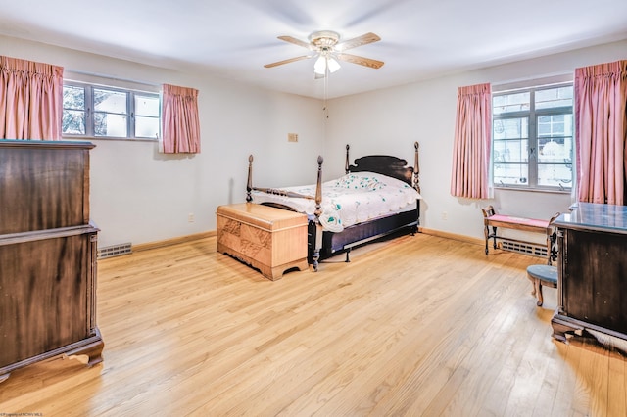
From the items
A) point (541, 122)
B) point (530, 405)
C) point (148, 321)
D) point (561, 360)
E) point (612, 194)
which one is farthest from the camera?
point (541, 122)

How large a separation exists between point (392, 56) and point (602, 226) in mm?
2797

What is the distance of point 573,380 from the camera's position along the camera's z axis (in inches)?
65.1

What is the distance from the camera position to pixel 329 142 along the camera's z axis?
6289 millimetres

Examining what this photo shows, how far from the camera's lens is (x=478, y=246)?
4352 mm

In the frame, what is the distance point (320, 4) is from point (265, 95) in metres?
2.92

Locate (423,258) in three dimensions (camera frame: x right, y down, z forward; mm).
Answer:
(1327, 607, 3781)

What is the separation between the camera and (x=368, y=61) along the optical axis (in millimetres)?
3072

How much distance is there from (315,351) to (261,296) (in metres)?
0.94

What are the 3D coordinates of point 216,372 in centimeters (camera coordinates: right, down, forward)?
(-54, 90, 173)

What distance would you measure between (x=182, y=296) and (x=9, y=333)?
1.26 metres

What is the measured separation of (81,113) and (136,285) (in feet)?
7.23

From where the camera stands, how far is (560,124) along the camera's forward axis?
12.2 feet

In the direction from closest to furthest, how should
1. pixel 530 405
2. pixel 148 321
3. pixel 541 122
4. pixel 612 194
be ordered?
pixel 530 405
pixel 148 321
pixel 612 194
pixel 541 122

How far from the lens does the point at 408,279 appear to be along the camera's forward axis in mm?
3133

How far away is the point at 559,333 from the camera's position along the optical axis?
2.04 metres

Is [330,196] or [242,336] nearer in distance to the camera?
[242,336]

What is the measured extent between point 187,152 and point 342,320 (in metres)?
3.21

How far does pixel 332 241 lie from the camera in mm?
3572

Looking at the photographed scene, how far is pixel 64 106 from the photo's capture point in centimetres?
352

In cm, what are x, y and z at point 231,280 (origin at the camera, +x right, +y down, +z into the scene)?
(-80, 71, 309)

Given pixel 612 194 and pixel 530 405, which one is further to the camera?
pixel 612 194
